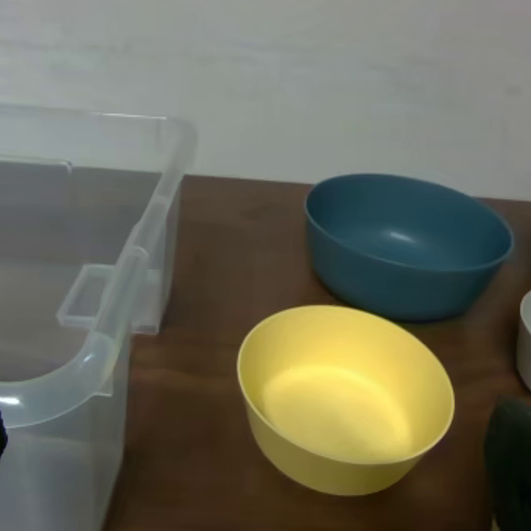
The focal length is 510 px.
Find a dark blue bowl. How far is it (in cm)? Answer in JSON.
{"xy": [411, 245], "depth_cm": 48.8}
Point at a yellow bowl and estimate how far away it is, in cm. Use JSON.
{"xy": [344, 383], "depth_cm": 33.0}
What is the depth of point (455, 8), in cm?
50.8
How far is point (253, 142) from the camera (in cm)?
59.1
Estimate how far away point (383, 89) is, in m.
0.55
